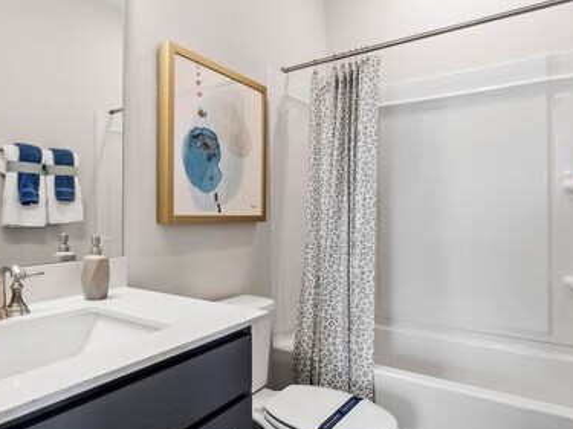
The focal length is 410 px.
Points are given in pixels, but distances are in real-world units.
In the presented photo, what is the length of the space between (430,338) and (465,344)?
0.16m

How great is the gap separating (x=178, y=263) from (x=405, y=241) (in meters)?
1.39

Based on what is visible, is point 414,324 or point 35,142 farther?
point 414,324

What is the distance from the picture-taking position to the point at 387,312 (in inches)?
96.2

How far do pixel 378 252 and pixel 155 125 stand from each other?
5.02 feet

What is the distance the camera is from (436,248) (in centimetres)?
234

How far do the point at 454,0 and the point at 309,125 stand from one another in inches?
40.5

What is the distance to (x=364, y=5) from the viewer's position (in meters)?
2.56

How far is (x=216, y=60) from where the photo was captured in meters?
1.74

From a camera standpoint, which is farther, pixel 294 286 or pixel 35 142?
pixel 294 286

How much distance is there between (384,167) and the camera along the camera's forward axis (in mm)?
2489

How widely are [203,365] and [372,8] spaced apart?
237 centimetres

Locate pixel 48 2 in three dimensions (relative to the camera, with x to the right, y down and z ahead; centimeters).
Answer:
(-68, -60, 111)

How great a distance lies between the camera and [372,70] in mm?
1824

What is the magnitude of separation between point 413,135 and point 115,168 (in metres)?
1.70

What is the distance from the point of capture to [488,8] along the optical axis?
2.29 meters

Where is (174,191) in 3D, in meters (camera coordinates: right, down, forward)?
(-0.42, -0.08, 1.47)

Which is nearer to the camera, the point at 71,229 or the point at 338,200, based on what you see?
the point at 71,229

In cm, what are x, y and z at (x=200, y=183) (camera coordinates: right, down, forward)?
(-35, -12, 160)

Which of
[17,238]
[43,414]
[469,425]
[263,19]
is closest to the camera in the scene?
[43,414]

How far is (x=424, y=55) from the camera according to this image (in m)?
2.43

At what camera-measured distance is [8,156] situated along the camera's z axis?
99 cm

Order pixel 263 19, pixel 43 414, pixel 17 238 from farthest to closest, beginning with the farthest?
pixel 263 19
pixel 17 238
pixel 43 414
